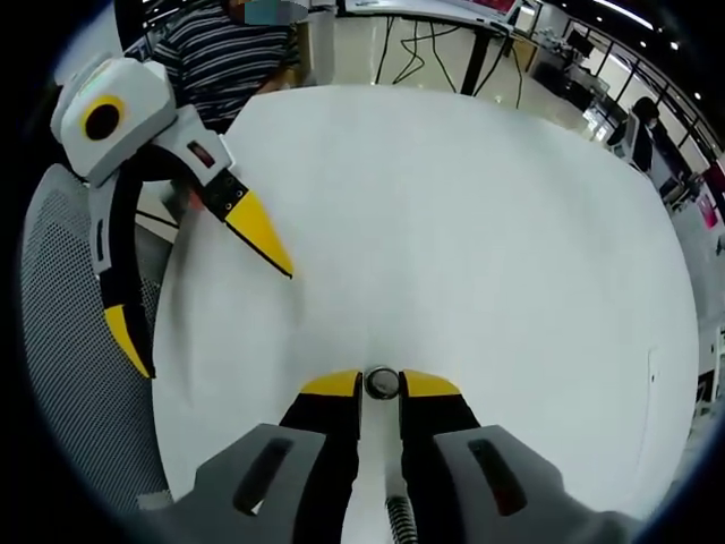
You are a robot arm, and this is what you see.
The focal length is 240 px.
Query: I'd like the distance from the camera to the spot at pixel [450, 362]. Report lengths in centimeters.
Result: Close to 14.9 centimeters.
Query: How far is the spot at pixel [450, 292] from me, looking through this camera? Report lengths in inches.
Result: Approximately 6.7 inches.
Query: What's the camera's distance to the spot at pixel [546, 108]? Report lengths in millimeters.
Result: That's 1839 millimeters.
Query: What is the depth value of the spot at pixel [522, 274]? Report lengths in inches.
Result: It's roughly 7.0 inches from the lens.
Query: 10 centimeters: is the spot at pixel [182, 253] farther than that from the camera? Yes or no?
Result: yes
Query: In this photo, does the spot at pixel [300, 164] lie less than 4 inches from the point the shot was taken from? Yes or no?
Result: no
